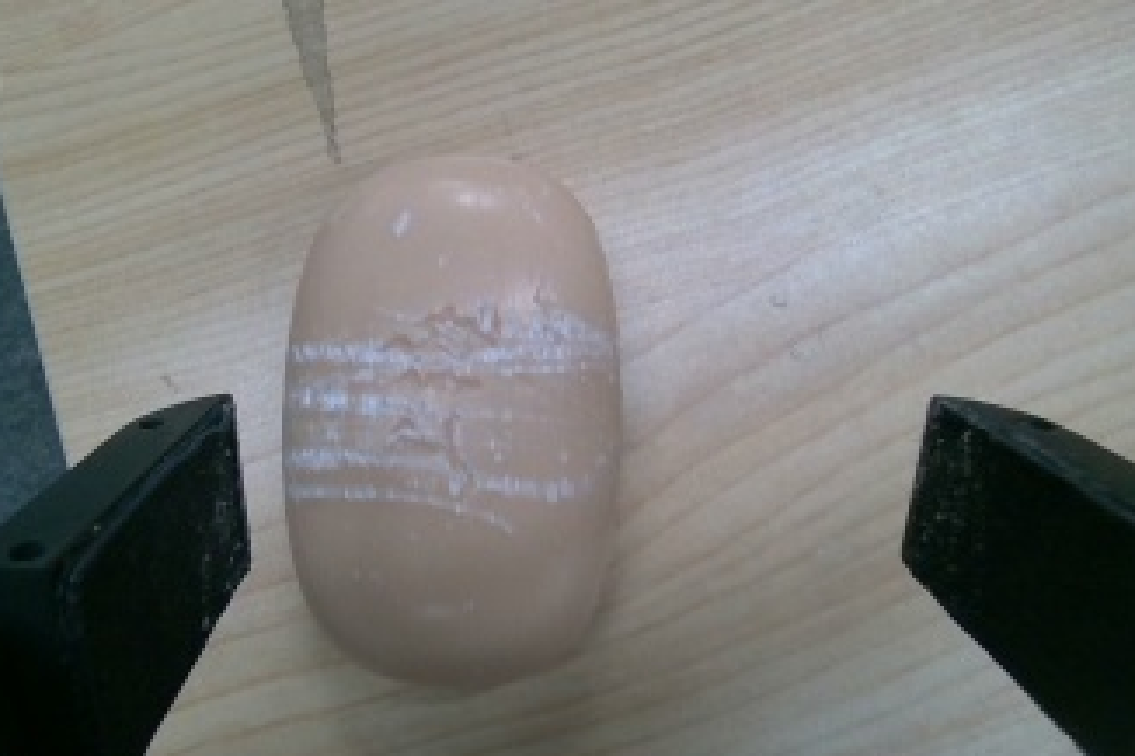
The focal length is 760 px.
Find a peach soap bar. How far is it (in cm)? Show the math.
Pixel: (454, 416)
Opposite edges: (452, 158), (452, 684)
Apparent size = 684 − 158 = 526 px
True size ≈ 8.9 cm
Distance from the camera = focal length × true size ÷ apparent size = 760 × 8.9 ÷ 526 = 12.9 cm
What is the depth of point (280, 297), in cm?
15.3
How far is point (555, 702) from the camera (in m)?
0.140
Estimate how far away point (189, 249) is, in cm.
15.6
